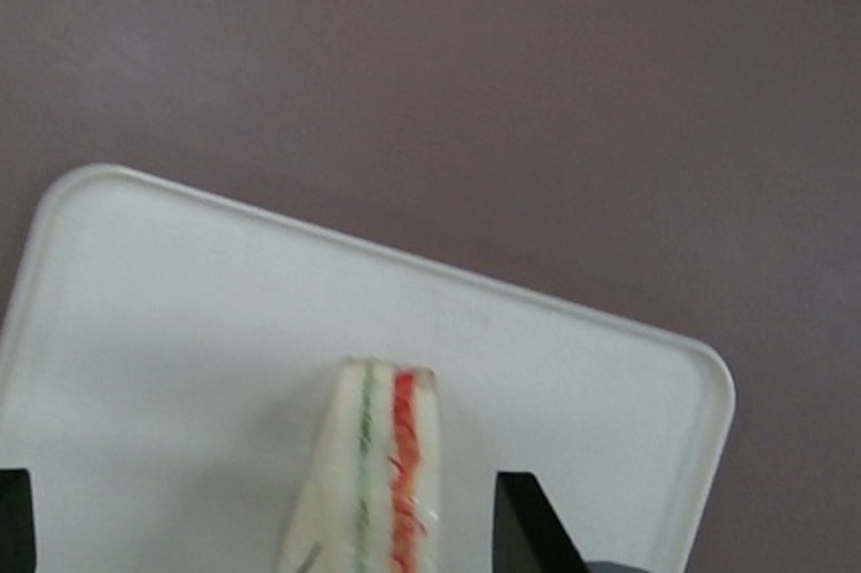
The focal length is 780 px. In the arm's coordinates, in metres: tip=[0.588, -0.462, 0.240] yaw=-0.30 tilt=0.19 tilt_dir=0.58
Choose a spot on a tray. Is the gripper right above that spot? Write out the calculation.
Tray: at (164, 344)
Going straight down, the gripper lands at: (246, 326)
Gap right in the picture ≈ -0.042 m
Gap up in the picture ≈ -0.008 m
Picture right, in the arm's axes = (cos(yaw), sin(yaw)) = (cos(-0.30), sin(-0.30)) = (0.955, -0.296)
Picture up, in the arm's axes = (-sin(yaw), cos(yaw)) = (0.296, 0.955)
Move = gap right × picture right + gap up × picture up = -0.042 × (0.955, -0.296) + (-0.008) × (0.296, 0.955) = (-0.042, 0.005) m
Goal = tip + move = (0.588, -0.462) + (-0.042, 0.005) = (0.546, -0.457) m
Distance to move = √((-0.042)² + 0.005²) = 0.042 m
Lined up (within 0.02 m)? 0.042 ≥ 0.02, so no
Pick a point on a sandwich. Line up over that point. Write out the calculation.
Sandwich: at (376, 525)
Going straight down, the gripper lands at: (246, 326)
Gap right in the picture ≈ 0.054 m
Gap up in the picture ≈ -0.081 m
Picture right, in the arm's axes = (cos(yaw), sin(yaw)) = (cos(-0.30), sin(-0.30)) = (0.955, -0.296)
Picture up, in the arm's axes = (-sin(yaw), cos(yaw)) = (0.296, 0.955)
Move = gap right × picture right + gap up × picture up = 0.054 × (0.955, -0.296) + (-0.081) × (0.296, 0.955) = (0.028, -0.093) m
Goal = tip + move = (0.588, -0.462) + (0.028, -0.093) = (0.616, -0.555) m
Distance to move = √(0.028² + (-0.093)²) = 0.097 m
Lined up already (within 0.02 m)? 0.097 ≥ 0.02, so no
